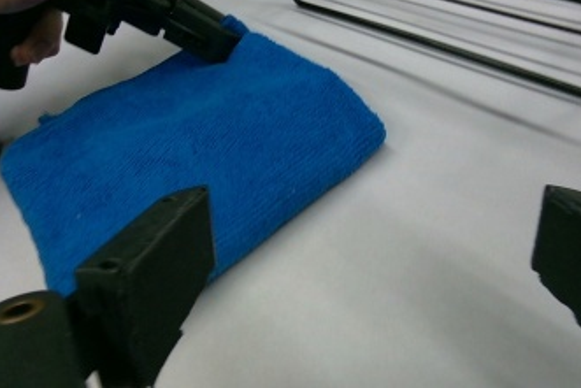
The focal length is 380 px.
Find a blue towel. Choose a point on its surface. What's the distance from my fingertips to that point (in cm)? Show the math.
Where the fingertips would meet: pixel (368, 206), depth ≈ 11.2 cm
Blue towel: pixel (255, 127), depth ≈ 17.9 cm
Forward = object depth − fingertip depth = 17.9 − 11.2 = 6.7 cm
Right of the fingertips ≈ -4.7 cm
Down from the fingertips ≈ -3.2 cm
Total distance = √(forward² + right² + down²) = √(6.7² + (-4.7)² + (-3.2)²) = 8.8 cm
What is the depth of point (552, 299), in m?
0.130
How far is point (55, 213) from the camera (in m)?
0.182
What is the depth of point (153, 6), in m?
0.204
